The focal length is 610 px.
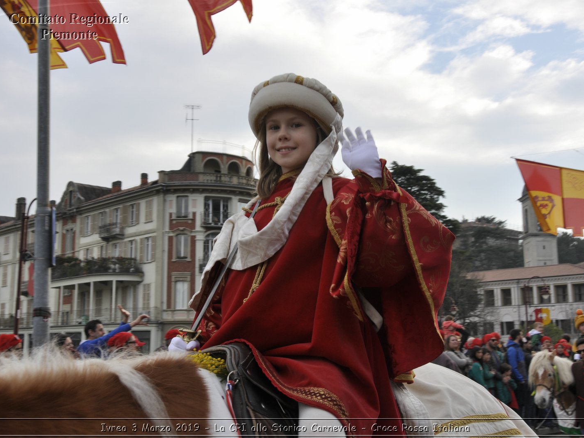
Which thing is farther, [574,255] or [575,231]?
[574,255]

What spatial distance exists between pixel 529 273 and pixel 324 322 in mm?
29783

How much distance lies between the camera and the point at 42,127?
6.00 metres

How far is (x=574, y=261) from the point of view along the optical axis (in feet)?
46.2

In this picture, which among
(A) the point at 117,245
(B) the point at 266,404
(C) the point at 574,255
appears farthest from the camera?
(A) the point at 117,245

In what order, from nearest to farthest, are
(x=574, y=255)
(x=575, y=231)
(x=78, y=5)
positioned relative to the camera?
(x=78, y=5) < (x=575, y=231) < (x=574, y=255)

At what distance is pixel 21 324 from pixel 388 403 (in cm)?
2501

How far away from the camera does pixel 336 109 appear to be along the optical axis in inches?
132

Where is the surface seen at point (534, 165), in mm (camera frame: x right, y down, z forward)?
(4586, -1014, 11631)

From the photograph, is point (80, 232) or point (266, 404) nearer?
point (266, 404)

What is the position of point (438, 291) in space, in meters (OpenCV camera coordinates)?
(0.67, 0.33, 2.79)

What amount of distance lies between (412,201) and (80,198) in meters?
47.3

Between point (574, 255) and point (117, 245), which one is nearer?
point (574, 255)

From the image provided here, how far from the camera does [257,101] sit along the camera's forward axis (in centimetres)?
328

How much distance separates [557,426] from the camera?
12.1m

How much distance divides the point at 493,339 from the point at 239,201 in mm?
29245

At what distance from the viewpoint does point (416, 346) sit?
9.68 feet

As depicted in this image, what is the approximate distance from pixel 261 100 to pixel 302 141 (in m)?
0.31

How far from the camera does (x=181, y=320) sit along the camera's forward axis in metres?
40.1

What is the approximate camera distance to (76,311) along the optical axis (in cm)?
4310

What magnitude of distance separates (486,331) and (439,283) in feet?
117

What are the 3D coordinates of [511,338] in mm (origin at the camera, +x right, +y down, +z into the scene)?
(4815, 2625, 13493)

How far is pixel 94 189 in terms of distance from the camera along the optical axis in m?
49.3
